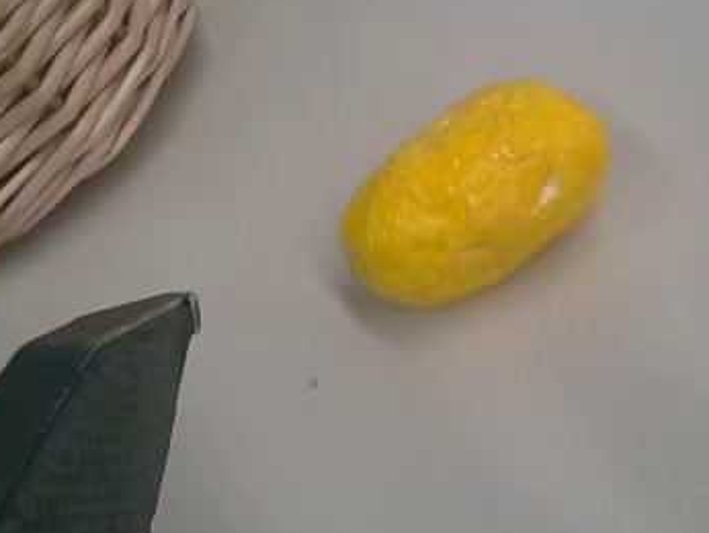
The actual distance between the spot at pixel (23, 472) and the spot at pixel (87, 56) is close to 0.206 metres.
The spot at pixel (23, 472) and the spot at pixel (531, 175) differ in depth, and the closer of them is the spot at pixel (23, 472).
The estimated depth of the spot at pixel (87, 56) from the camera is 0.245 metres.
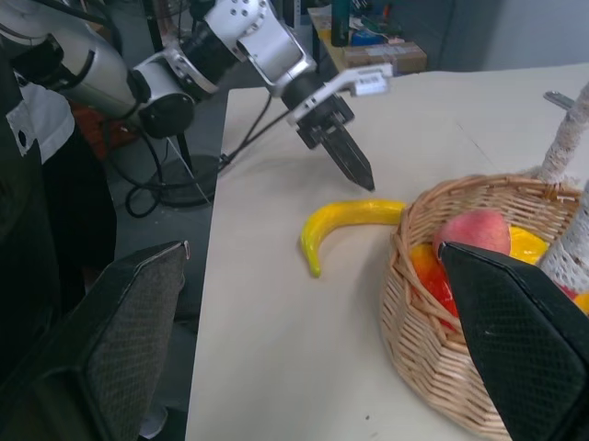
The actual distance between the spot at pixel (206, 52) and the spot at pixel (564, 287) is close to 0.360 metres.
The spot at pixel (399, 256) and the spot at pixel (271, 84) differ in depth, and the closer of them is the spot at pixel (399, 256).
The estimated depth of the spot at pixel (137, 324) from the camera is 0.070 metres.
